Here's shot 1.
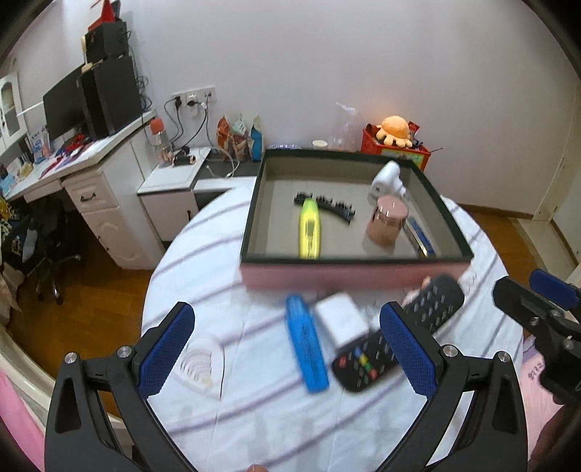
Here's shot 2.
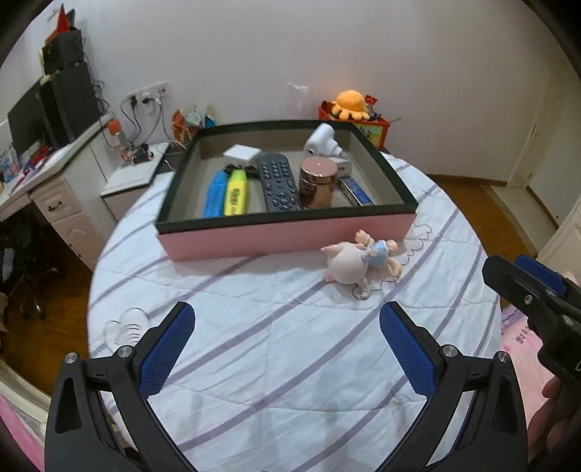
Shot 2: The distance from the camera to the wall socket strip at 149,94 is 81cm.
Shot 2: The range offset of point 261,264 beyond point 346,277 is 4cm.
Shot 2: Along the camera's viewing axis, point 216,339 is 18cm out.
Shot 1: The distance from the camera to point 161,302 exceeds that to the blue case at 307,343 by 4cm.
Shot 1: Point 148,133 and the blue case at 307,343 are 119cm apart.
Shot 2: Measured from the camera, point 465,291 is 20cm away.
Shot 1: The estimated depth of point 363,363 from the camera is 18cm.
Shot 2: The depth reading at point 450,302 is 20cm.
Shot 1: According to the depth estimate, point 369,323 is 22cm from the camera.
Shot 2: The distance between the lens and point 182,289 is 21cm.
